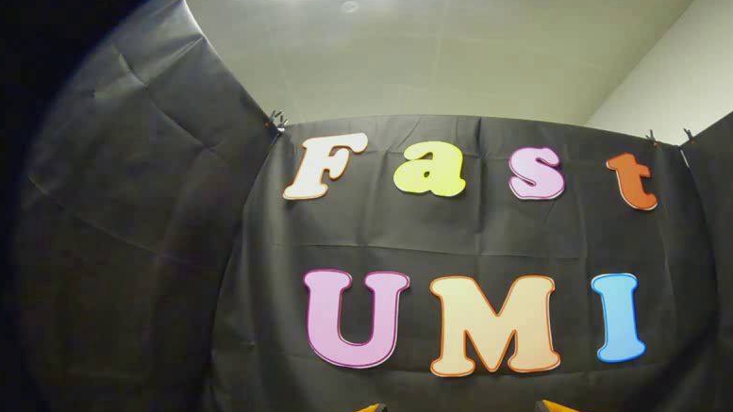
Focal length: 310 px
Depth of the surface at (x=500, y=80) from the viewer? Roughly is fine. 184 cm
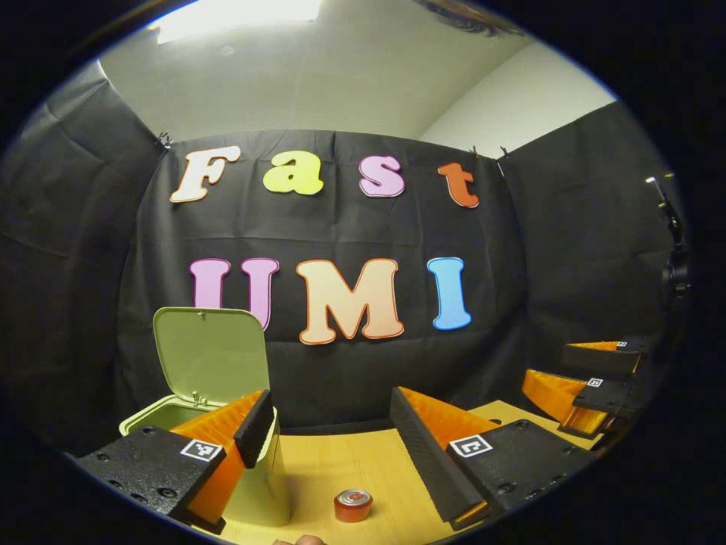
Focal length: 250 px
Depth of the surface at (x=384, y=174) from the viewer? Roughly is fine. 86 cm
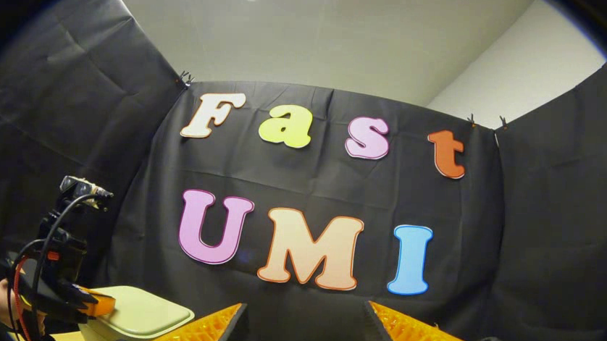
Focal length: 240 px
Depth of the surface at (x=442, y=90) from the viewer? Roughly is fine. 236 cm
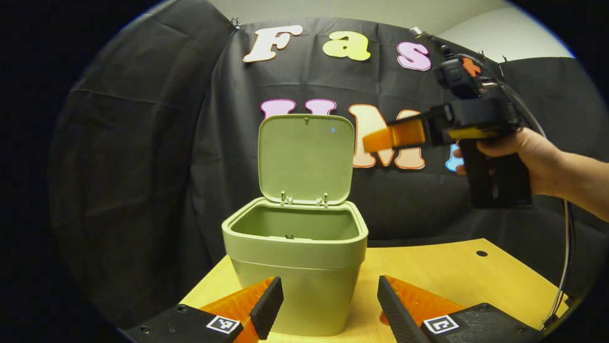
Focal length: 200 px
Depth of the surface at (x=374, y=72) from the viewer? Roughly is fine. 71 cm
